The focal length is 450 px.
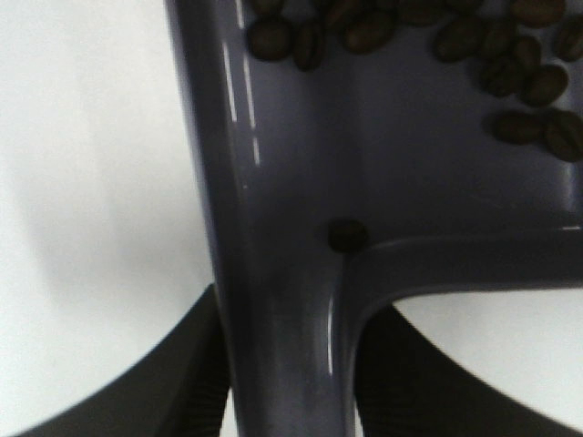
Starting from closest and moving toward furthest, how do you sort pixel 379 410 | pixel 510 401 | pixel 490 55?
1. pixel 510 401
2. pixel 379 410
3. pixel 490 55

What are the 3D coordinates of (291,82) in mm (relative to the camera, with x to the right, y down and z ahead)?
(0, -32, 124)

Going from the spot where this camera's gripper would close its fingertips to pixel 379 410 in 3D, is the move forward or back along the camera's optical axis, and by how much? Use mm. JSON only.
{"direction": "back", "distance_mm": 28}

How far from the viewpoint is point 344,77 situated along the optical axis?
0.12 m

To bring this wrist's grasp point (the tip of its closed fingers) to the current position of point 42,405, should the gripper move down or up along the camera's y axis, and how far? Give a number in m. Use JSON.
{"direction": "down", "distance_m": 0.039}

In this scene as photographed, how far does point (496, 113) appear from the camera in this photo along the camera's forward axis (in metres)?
0.12

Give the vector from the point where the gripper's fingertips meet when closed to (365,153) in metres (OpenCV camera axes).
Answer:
(0.021, -0.044, 0.006)

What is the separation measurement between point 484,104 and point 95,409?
11.3cm

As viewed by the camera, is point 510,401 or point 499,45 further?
point 499,45

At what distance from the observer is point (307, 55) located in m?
0.12

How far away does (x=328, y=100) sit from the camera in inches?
4.88

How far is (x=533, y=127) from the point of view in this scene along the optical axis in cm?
11.9

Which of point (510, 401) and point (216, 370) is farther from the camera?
point (216, 370)

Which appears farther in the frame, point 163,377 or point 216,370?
point 216,370

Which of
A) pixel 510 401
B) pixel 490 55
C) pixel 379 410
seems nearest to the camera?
pixel 510 401

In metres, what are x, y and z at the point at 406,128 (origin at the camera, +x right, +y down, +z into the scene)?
(0.032, -0.019, 0.124)

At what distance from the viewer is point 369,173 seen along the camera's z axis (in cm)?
12.8

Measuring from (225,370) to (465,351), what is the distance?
0.230ft

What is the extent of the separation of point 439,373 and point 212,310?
0.160 feet

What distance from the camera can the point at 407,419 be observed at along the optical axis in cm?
7.2

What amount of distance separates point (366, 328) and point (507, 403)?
1.43 inches

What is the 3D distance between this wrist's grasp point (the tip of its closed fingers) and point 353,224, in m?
0.03

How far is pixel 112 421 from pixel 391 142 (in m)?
0.09

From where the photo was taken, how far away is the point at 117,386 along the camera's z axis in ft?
0.24

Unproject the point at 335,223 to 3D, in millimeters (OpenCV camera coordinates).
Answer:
(13, 7, 132)

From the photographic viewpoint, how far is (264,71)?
0.406 feet
